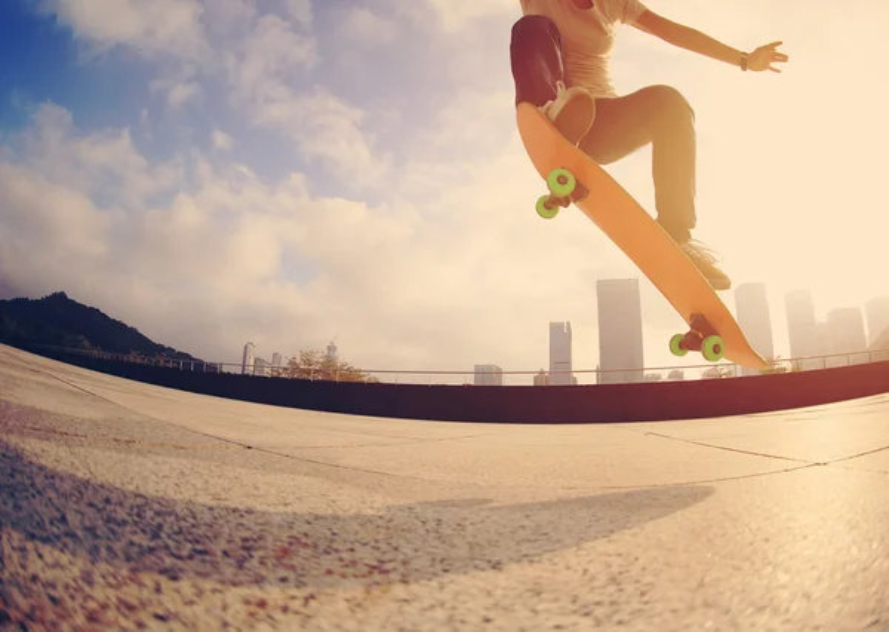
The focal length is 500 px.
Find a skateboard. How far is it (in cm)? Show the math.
Position in the image: (634, 239)
Endpoints: (516, 112), (753, 367)
Size in the image = √((753 - 516)² + (367 - 112)²) = 348 px
True size ≈ 82.3 cm
Depth = focal length × true size / size in the image = 500 × 82.3 / 348 = 118.2 cm
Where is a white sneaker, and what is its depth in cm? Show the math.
Position in the image: (571, 112)
Endpoints: (560, 82), (580, 141)
Size in the image = √((580 - 560)² + (141 - 82)²) = 62 px
True size ≈ 13.7 cm
Depth = focal length × true size / size in the image = 500 × 13.7 / 62 = 110.5 cm
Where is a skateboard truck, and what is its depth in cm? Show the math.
Position in the image: (698, 340)
Endpoints: (670, 338), (723, 344)
Size in the image = √((723 - 670)² + (344 - 338)²) = 53 px
True size ≈ 12.7 cm
Depth = focal length × true size / size in the image = 500 × 12.7 / 53 = 119.8 cm
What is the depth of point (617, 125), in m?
1.274
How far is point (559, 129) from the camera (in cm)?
113.4
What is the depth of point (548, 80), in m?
1.149
